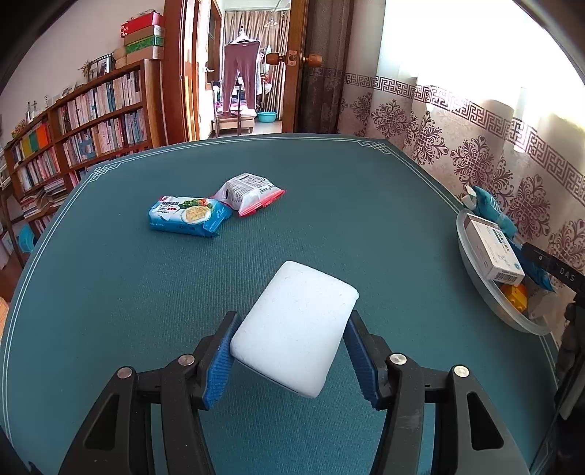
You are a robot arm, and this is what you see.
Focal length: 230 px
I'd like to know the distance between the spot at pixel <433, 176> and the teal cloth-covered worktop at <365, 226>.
Just about 34.1 centimeters.
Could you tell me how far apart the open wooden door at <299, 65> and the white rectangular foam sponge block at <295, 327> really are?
They're about 79.2 centimeters apart.
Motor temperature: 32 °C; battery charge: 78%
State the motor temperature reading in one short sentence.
The motor temperature is 32 °C.
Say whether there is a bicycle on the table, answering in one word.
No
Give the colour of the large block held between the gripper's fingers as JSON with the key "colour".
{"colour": "white"}
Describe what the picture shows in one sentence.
A black gripper holds an object over a large table with two small packets and a filled bowl on it, in a room with bookshelves, a door and patterned curtains.
